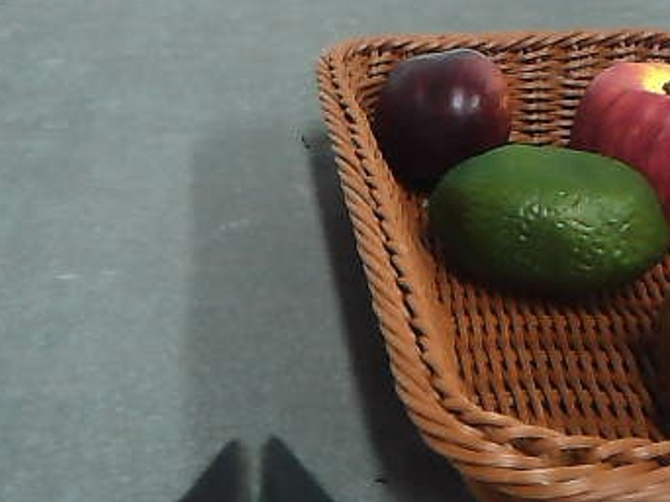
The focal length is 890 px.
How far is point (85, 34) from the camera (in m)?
0.621
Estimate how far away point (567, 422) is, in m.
0.284
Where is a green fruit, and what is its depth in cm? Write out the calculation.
Location: (539, 220)
Opposite edges: (430, 220), (665, 220)
Apparent size = 665 - 430 = 235 px
Real size ≈ 8.3 cm
Distance from the camera = focal length · real size / apparent size = 890 · 8.3 / 235 = 31.4 cm
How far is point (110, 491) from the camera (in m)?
0.271
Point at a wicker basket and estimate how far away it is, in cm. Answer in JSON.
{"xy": [522, 389], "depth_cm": 29.7}
